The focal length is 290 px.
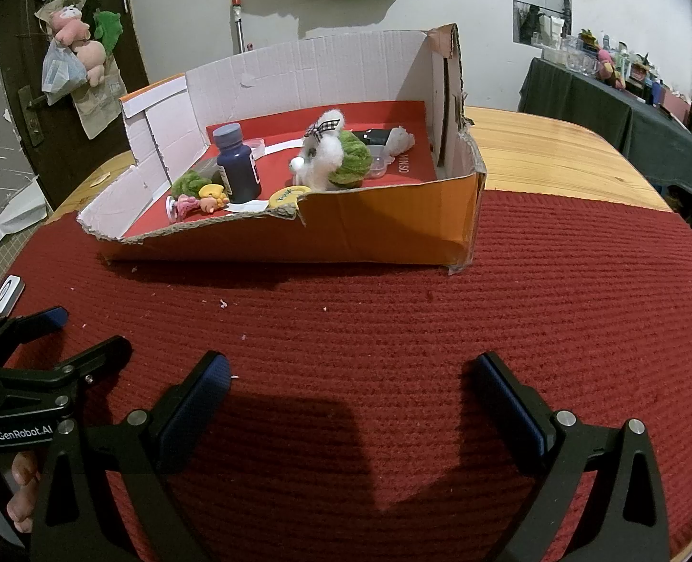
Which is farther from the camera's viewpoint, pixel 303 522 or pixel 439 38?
pixel 439 38

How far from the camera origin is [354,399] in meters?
0.109

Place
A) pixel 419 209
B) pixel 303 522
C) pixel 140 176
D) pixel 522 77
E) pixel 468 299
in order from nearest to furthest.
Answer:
pixel 303 522
pixel 419 209
pixel 468 299
pixel 140 176
pixel 522 77

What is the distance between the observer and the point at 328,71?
0.244 metres

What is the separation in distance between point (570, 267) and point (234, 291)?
0.193 metres

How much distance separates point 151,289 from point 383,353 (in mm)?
152

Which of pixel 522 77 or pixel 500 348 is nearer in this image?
pixel 500 348

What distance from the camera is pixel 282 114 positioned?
280 millimetres

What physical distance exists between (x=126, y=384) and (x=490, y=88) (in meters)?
1.416

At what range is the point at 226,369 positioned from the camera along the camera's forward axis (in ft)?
0.359

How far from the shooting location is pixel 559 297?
0.125 metres

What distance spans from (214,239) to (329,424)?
9.6 cm

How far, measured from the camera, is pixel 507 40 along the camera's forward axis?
29.90 inches

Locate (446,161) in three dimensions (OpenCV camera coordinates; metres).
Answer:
(0.074, -0.088, 0.197)

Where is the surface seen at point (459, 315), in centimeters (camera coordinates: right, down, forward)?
(5.2, 1.6, 12.8)

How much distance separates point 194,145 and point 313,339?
30.1 cm

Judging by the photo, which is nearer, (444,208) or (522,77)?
(444,208)

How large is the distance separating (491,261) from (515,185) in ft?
0.329

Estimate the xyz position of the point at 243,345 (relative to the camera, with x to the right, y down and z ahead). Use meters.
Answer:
(-0.048, 0.031, 0.131)

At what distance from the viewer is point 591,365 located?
0.098 meters

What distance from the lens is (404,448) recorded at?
94 millimetres

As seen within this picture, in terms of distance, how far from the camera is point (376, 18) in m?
0.809

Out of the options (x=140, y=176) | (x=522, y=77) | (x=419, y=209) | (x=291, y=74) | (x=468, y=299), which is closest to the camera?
(x=419, y=209)
